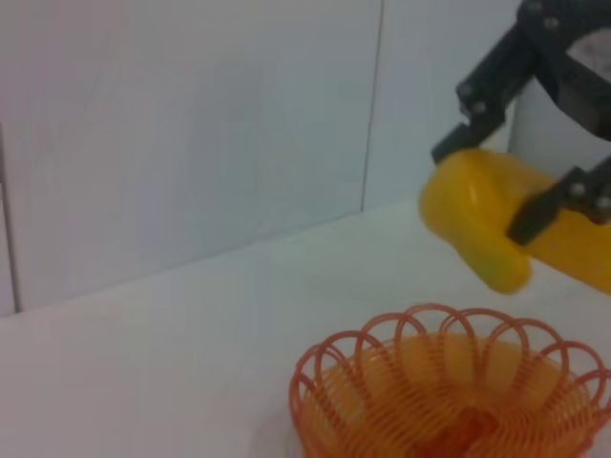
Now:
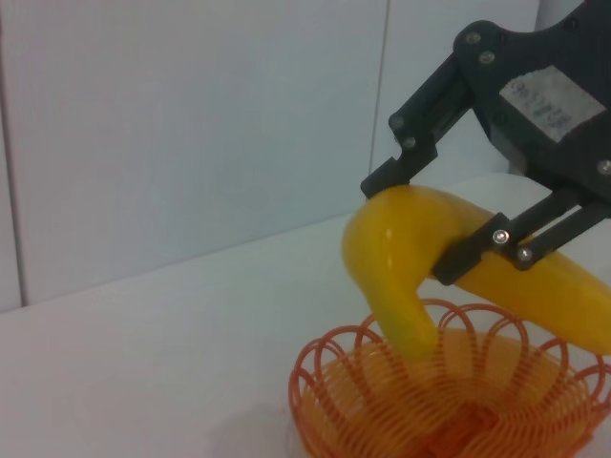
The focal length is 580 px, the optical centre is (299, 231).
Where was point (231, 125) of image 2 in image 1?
[230, 129]
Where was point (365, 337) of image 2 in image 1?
[365, 342]
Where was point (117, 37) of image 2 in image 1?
[116, 41]
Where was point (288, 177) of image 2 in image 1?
[287, 182]
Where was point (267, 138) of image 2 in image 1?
[266, 142]
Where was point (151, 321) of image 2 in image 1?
[150, 325]
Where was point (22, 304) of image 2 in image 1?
[16, 310]
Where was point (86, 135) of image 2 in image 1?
[85, 139]
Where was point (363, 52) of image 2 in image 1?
[361, 56]
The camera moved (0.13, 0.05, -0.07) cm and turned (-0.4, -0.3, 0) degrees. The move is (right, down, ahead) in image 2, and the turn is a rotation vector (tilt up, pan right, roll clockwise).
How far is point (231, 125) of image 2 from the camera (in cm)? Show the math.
Same point in image 1: (230, 129)
Lens distortion: small
Corrected for the turn = (230, 129) rotated by (0.4, 0.3, 0) degrees = (233, 125)
Disparity in x = 233 - 231 = 2 px, too small to triangulate
Depth by eye ≈ 49.3 cm
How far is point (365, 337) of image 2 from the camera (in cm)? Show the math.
Same point in image 1: (365, 342)
Lens distortion: small
Corrected for the turn = (365, 342) rotated by (0.4, 0.3, 0) degrees = (368, 338)
Disparity in x = 368 - 365 = 3 px, too small to triangulate
Depth by eye ≈ 31.6 cm
